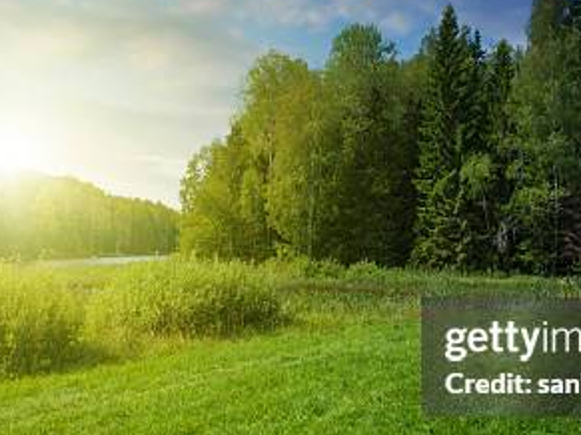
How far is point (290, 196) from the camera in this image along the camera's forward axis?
35343 millimetres

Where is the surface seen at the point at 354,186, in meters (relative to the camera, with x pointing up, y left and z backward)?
(1.98, -4.15, -38.17)

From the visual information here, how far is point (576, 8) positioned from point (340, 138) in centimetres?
1850

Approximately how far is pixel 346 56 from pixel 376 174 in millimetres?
8568

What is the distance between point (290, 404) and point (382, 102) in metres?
34.0

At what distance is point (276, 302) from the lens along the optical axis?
1817 centimetres

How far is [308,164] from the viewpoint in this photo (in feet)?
116

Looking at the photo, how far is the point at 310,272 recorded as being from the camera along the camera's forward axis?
32.8m

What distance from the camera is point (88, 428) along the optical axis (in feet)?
25.1

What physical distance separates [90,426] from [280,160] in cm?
2894

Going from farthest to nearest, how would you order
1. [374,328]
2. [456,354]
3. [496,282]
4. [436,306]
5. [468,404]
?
[496,282]
[374,328]
[436,306]
[456,354]
[468,404]

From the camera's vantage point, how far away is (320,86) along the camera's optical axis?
37.2m

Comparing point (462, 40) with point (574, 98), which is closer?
point (574, 98)

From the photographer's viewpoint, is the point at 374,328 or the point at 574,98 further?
the point at 574,98

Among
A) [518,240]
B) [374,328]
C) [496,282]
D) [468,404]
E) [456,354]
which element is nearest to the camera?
[468,404]

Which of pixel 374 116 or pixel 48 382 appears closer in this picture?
pixel 48 382

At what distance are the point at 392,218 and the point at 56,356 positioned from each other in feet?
97.0

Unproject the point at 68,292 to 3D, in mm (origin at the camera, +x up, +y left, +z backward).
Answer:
(-1823, 5369, -14749)

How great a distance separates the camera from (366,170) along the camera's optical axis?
39082mm

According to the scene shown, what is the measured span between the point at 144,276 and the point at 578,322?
487 inches

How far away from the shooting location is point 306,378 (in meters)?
9.67

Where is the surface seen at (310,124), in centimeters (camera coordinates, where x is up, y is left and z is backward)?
(544, -122, -3502)

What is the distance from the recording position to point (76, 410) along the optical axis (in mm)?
8504
